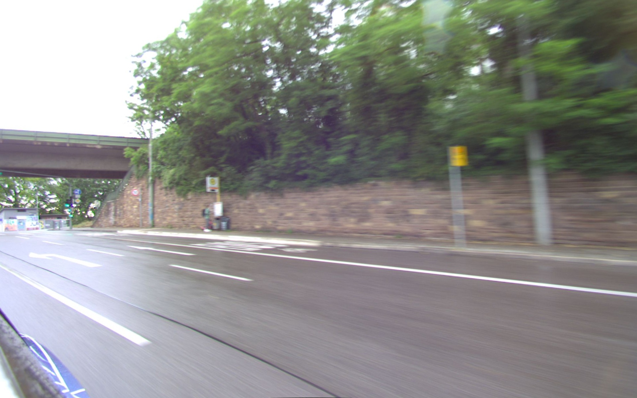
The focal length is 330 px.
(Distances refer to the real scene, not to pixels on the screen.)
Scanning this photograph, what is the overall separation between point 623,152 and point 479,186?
396 cm

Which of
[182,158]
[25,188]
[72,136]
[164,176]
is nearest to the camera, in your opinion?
[182,158]

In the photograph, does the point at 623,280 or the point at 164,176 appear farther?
the point at 164,176

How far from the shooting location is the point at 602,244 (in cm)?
977

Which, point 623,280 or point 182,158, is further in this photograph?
point 182,158

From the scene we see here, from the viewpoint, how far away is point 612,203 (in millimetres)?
9825

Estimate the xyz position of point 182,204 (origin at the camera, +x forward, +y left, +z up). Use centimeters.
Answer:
(2475, 976, -45)

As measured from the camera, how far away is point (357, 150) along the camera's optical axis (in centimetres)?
1834

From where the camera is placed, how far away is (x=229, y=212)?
2120 cm

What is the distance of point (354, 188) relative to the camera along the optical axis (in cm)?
1554

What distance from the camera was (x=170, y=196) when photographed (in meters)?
26.0

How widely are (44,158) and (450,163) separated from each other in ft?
125

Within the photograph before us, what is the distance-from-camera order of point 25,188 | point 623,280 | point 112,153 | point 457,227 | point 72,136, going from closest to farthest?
point 623,280 → point 457,227 → point 72,136 → point 112,153 → point 25,188

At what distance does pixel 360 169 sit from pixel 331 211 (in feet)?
8.09

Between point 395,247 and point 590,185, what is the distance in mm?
6178

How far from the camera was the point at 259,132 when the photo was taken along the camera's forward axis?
73.7 feet

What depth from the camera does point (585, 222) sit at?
1020 centimetres

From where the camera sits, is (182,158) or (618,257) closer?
(618,257)

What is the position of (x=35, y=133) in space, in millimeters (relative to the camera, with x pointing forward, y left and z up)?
(31269, 26299, 5958)

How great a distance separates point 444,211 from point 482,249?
3.37 meters

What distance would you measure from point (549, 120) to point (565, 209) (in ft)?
9.13

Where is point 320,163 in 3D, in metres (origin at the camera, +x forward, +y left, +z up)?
(16.60, -0.38, 1.68)

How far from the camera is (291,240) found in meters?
14.4
